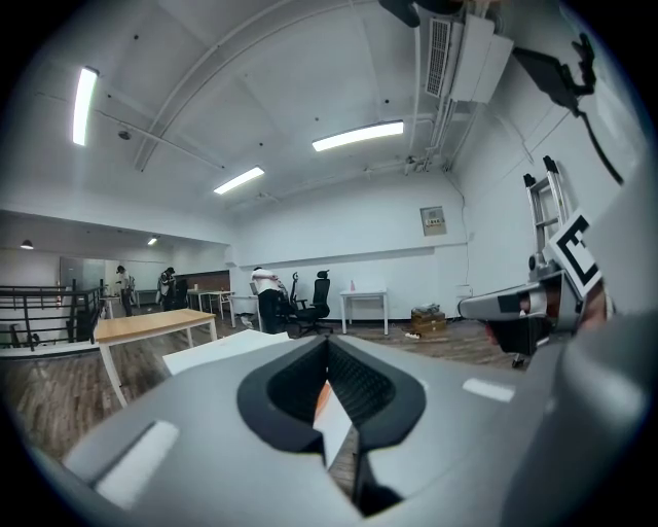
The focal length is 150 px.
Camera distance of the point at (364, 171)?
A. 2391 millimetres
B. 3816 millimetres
A
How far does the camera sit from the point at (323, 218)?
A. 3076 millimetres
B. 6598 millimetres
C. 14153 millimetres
A
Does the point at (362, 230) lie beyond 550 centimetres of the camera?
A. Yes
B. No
B
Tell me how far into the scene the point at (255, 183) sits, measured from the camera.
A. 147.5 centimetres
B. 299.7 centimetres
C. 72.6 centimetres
B
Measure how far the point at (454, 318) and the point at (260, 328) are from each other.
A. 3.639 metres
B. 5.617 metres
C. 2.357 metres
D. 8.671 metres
A
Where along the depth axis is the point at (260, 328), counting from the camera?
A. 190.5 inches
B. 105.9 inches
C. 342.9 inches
B
